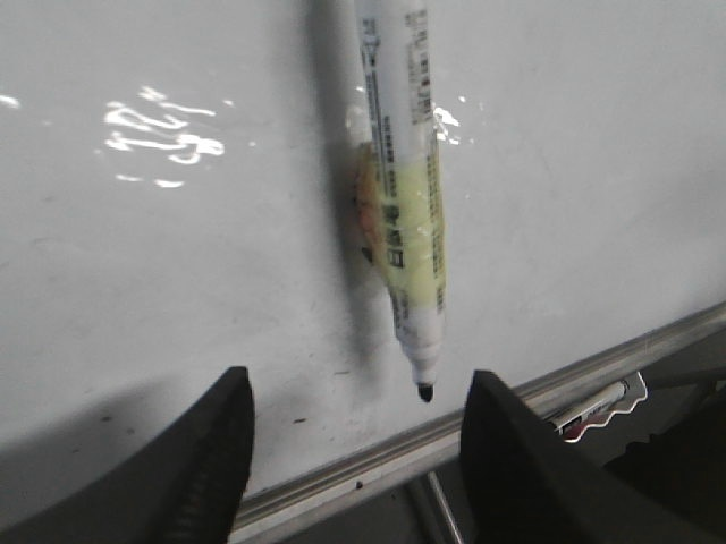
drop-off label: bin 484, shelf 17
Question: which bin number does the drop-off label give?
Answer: the label says bin 484.

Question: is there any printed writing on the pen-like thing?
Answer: yes, there's dark printed writing along its side.

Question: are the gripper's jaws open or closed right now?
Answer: they're open, with a gap between them.

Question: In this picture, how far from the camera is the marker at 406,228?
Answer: 14.8 cm

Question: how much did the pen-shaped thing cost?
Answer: i can't tell its price from a photo.

